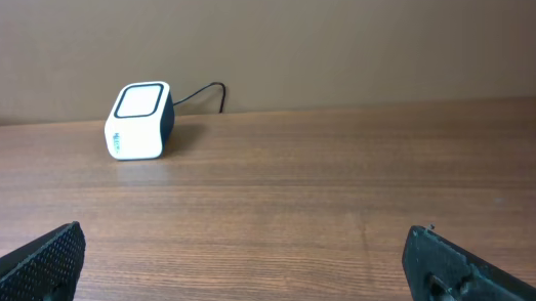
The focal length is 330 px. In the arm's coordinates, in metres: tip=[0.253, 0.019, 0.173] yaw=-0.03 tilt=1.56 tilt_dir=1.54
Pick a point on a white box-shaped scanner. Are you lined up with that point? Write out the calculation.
White box-shaped scanner: pixel (140, 118)
Where the gripper would land if lowered straight down: below the picture
Offset right in the picture ≈ -0.172 m
Offset up in the picture ≈ 0.384 m
Picture right, in the arm's axes = (cos(yaw), sin(yaw)) = (cos(-0.03), sin(-0.03)) = (1.000, -0.030)
Picture up, in the arm's axes = (-sin(yaw), cos(yaw)) = (0.030, 1.000)
Move = offset right × picture right + offset up × picture up = -0.172 × (1.000, -0.030) + 0.384 × (0.030, 1.000) = (-0.160, 0.389) m
New position = tip + move = (0.253, 0.019) + (-0.160, 0.389) = (0.093, 0.408) m
Distance to move = √((-0.160)² + 0.389²) = 0.421 m
Lined up (within 0.02 m)? 0.421 ≥ 0.02, so no
